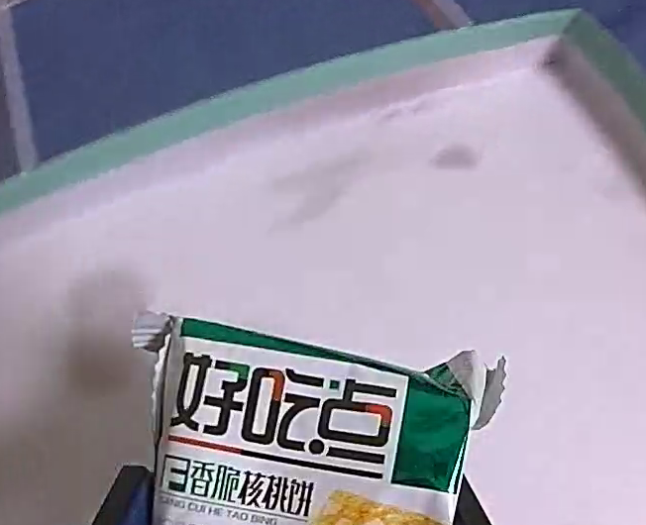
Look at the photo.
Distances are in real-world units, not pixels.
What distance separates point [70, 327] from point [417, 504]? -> 14.6 cm
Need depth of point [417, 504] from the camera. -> 9.5 cm
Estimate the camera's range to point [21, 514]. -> 16.8 cm
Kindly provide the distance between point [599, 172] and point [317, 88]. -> 11.7 cm
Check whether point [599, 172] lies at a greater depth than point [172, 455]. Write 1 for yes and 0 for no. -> 1
